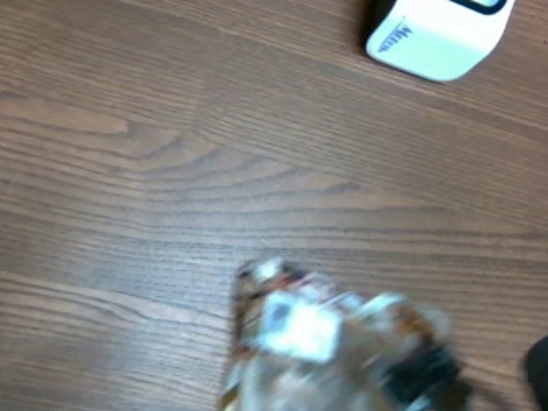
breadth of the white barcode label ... 4.1 centimetres
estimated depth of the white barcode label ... 40.2 centimetres
